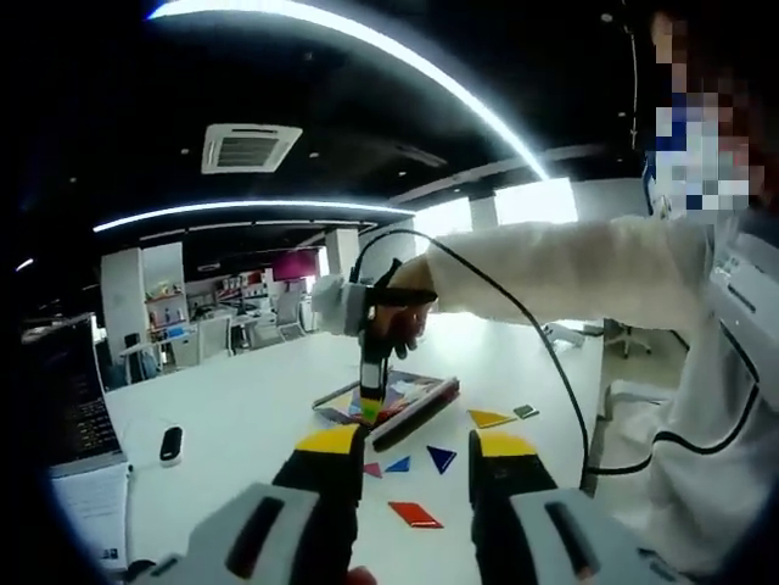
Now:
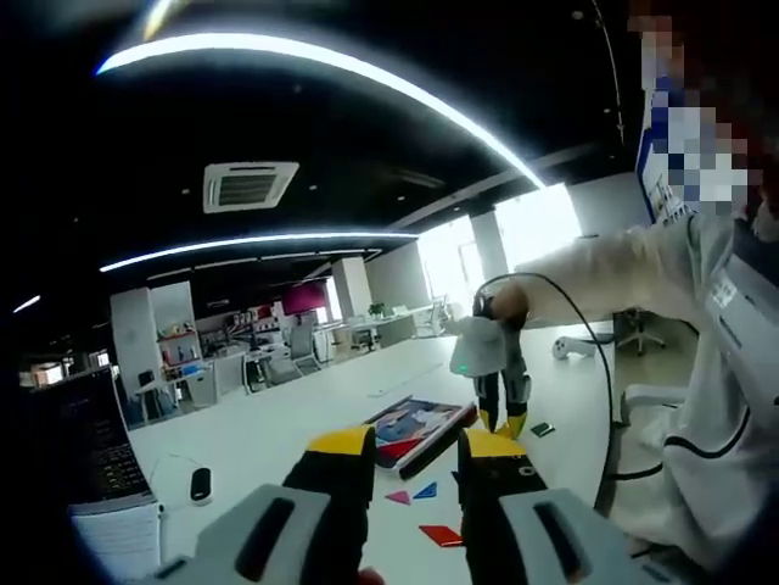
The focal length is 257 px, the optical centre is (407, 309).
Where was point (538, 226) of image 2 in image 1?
[537, 216]
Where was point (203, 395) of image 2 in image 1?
[187, 357]
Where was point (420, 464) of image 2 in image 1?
[395, 437]
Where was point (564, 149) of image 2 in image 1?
[572, 145]
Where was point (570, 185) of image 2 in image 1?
[574, 182]
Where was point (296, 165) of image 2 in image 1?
[299, 130]
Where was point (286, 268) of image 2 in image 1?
[279, 235]
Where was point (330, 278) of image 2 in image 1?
[323, 248]
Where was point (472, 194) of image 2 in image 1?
[474, 177]
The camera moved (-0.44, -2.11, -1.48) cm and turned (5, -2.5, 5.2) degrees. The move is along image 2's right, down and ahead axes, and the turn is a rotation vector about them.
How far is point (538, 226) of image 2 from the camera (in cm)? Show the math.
Same point in image 1: (537, 216)
Lens distortion: too large to triangulate
Estimated depth ≈ 370.1 cm
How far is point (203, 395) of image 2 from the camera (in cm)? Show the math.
Same point in image 1: (187, 357)
Lens distortion: too large to triangulate
Estimated depth ≈ 208.3 cm
